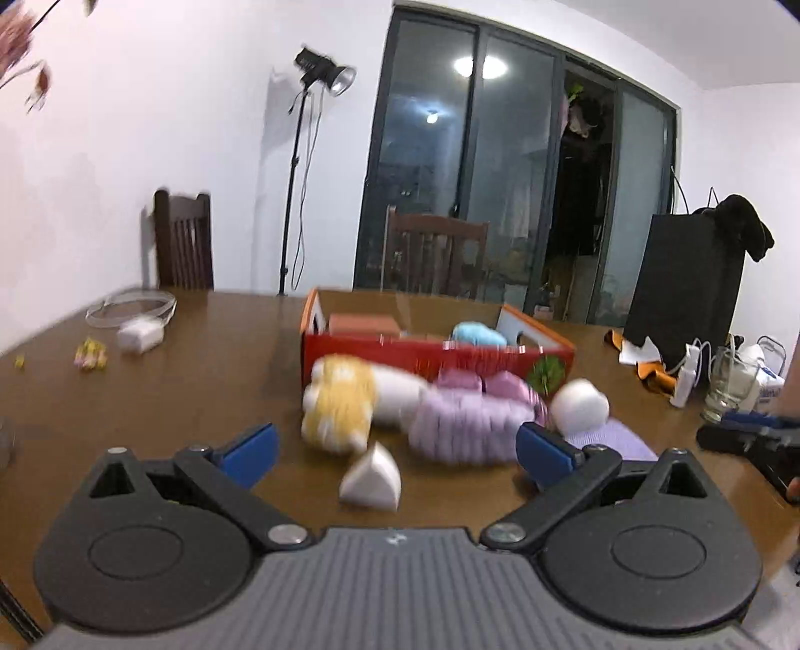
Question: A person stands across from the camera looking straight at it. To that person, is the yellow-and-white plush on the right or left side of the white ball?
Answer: right

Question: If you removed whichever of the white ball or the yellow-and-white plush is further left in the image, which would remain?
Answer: the white ball

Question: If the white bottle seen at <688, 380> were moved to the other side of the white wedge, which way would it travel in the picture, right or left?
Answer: left

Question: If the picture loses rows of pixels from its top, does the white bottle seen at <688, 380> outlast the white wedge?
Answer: no

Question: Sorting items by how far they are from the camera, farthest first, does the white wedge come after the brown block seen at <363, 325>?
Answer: yes

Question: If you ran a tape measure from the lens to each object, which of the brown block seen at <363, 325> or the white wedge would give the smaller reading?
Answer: the white wedge

